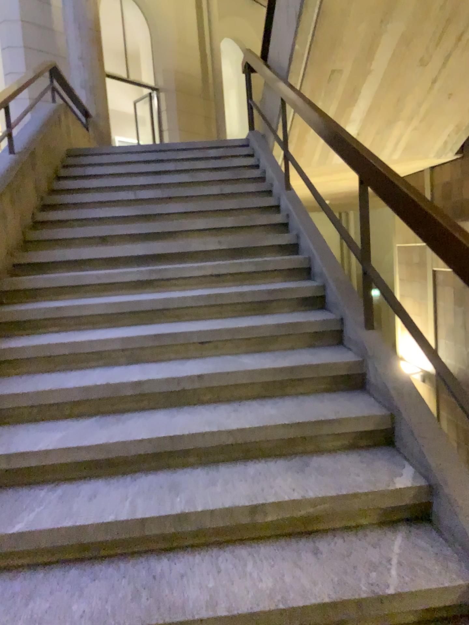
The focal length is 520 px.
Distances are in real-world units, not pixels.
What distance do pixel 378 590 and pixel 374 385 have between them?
39.5 inches

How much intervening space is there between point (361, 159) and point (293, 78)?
2.66 m

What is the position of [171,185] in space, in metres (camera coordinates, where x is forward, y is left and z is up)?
(4.67, 0.56, 1.07)

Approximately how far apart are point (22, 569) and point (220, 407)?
3.16 feet

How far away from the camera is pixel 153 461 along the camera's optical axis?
6.96ft

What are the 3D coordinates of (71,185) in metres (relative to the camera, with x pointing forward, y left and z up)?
(4.65, 1.44, 1.07)

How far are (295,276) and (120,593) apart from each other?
213 centimetres

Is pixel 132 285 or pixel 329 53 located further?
pixel 329 53

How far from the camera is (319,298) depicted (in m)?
3.14

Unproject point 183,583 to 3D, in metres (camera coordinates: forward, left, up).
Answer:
(1.61, 0.15, -0.85)

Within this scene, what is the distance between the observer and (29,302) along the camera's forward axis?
3.03m

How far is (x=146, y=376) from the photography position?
2.47 metres

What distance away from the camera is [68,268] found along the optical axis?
339 centimetres

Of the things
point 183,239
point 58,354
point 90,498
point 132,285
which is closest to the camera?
point 90,498

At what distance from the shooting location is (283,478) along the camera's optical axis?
1.94m

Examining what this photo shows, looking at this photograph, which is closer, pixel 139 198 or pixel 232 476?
pixel 232 476

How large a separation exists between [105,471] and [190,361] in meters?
0.70

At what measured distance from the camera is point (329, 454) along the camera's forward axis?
2.11 m

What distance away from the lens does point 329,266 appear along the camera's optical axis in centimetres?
307

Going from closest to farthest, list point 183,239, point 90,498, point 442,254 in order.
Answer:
point 442,254 → point 90,498 → point 183,239

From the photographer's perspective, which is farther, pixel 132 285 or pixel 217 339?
pixel 132 285

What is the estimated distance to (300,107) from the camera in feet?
10.2

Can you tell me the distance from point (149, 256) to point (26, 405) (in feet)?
4.83
